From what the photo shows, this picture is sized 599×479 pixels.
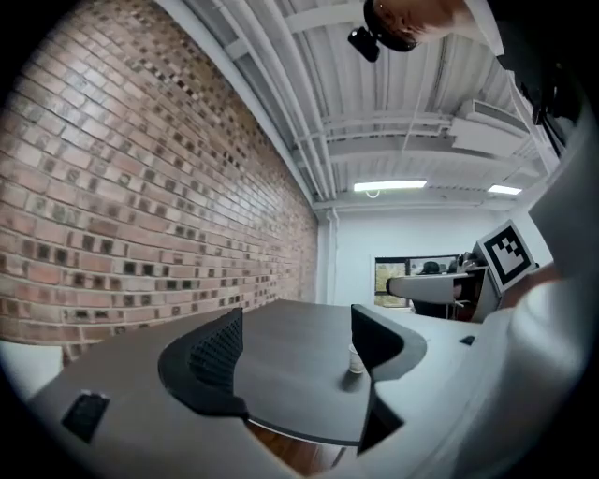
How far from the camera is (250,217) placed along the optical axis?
1.049m

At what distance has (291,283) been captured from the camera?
1.844 m

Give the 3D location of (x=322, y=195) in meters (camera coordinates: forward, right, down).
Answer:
(2.968, 0.562, -0.870)

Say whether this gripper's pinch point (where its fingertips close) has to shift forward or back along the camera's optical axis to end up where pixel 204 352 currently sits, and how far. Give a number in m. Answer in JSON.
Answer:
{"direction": "back", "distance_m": 0.055}

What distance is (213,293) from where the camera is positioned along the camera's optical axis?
2.286 feet

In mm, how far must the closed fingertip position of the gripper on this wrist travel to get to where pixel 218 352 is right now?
74

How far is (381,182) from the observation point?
1976mm

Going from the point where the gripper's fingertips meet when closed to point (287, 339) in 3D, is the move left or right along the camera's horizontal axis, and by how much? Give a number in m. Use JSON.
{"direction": "left", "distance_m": 0.051}

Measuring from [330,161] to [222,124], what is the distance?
5.661 feet

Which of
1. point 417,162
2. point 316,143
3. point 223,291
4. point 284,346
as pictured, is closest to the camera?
point 284,346

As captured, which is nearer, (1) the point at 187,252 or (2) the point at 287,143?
(1) the point at 187,252

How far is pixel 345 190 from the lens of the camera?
3298 mm

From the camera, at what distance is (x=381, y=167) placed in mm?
2365

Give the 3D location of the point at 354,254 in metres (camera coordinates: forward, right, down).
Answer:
(3.309, 1.422, 0.470)

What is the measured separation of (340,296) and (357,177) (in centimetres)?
278.5

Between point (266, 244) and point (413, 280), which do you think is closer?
point (413, 280)

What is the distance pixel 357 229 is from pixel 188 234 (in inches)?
137.13

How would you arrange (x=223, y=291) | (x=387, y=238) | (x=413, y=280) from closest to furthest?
1. (x=413, y=280)
2. (x=223, y=291)
3. (x=387, y=238)

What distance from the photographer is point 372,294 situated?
118.36 inches

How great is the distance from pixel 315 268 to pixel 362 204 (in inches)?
72.67

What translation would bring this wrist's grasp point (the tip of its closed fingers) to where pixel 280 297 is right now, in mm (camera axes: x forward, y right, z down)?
(1395, -191, 647)

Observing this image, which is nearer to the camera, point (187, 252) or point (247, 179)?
point (187, 252)

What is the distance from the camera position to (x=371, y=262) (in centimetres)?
315.3

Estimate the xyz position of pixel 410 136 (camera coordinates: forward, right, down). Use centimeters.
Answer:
(151.1, 172.1, -151.3)

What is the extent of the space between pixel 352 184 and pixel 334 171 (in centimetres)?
63.8

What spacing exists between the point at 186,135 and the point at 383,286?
13.666ft

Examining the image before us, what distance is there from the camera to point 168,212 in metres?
0.477
